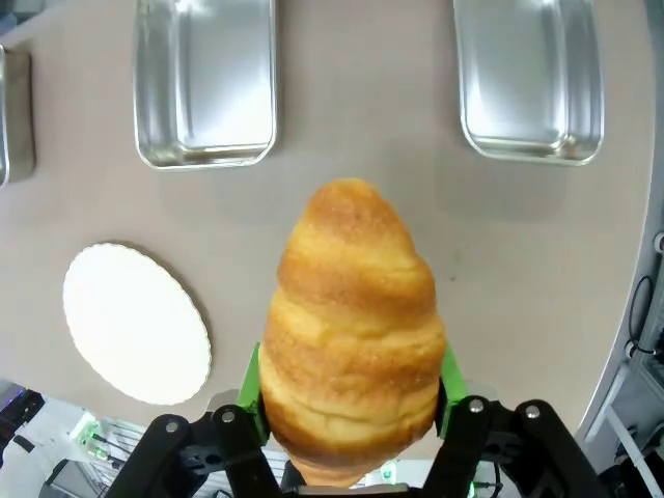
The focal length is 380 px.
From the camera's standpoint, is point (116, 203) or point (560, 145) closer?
point (560, 145)

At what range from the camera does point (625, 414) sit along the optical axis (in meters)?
1.385

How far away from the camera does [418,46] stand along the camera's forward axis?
0.281 meters

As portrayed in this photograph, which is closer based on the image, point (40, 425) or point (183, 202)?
point (183, 202)

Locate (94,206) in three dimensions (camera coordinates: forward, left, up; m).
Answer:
(0.368, 0.272, 0.057)

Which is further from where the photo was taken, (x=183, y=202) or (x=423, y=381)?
(x=183, y=202)

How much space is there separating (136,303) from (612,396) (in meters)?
1.901

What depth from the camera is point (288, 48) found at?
0.295 metres

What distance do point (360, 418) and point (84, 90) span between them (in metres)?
0.429

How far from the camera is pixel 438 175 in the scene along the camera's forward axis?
0.318 metres

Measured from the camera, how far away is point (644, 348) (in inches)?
44.47

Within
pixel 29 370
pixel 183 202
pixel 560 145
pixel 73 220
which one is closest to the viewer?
pixel 560 145

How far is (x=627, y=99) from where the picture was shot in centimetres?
26.5

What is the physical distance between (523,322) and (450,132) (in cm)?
20.7

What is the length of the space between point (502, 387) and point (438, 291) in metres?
0.153

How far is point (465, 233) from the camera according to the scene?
13.08 inches

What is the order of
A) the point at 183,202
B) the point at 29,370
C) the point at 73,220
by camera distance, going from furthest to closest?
the point at 29,370, the point at 73,220, the point at 183,202

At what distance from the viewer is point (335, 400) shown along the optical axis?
0.314ft

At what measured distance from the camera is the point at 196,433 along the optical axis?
9.3 cm

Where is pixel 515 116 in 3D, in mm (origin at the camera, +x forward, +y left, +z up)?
(293, -164, 125)

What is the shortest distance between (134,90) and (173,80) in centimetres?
5.1

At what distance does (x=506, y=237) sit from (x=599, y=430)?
175.6 cm

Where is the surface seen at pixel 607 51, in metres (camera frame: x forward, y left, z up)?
(0.253, -0.267, 0.199)
